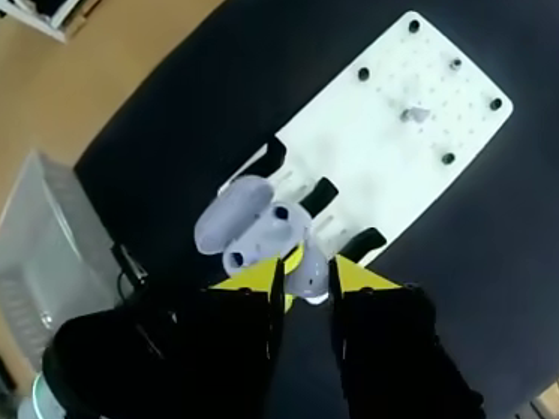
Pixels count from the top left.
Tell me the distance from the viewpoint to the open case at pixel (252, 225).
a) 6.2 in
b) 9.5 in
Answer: a
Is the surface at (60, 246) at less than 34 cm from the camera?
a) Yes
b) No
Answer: b
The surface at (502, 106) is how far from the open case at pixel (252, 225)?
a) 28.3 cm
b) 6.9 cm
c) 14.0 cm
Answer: a
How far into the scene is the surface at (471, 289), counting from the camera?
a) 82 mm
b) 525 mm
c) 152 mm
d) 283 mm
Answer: d
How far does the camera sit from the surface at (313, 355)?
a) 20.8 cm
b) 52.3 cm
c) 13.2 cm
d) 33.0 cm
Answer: d
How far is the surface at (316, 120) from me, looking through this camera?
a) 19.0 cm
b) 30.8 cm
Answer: b
